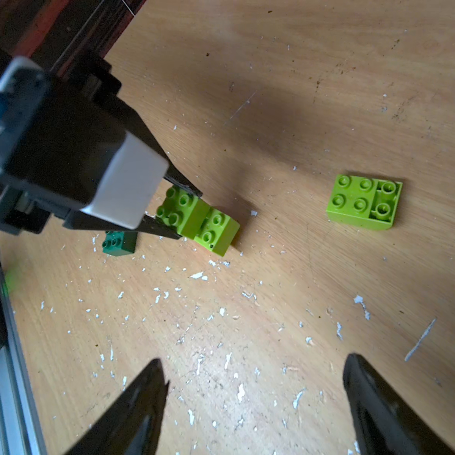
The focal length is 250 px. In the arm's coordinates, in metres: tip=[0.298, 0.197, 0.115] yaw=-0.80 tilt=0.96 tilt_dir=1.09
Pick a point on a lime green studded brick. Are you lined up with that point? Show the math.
Lime green studded brick: at (362, 203)
Spot straight below the gripper: (312, 361)
Offset right in the image ≈ 0.051 m
Offset up in the image ≈ 0.101 m
Image right, in the arm's axes = (cos(yaw), sin(yaw)) = (cos(-0.80), sin(-0.80)) = (0.697, -0.717)
Image up, in the arm's axes = (-sin(yaw), cos(yaw)) = (0.717, 0.697)
Move = offset right × image right + offset up × image up = 0.051 × (0.697, -0.717) + 0.101 × (0.717, 0.697) = (0.108, 0.034) m
New position = tip + move = (0.298, 0.197) + (0.108, 0.034) = (0.406, 0.231) m
Distance to move = √(0.108² + 0.034²) = 0.113 m
Lined up (within 0.02 m)? 0.113 ≥ 0.02, so no
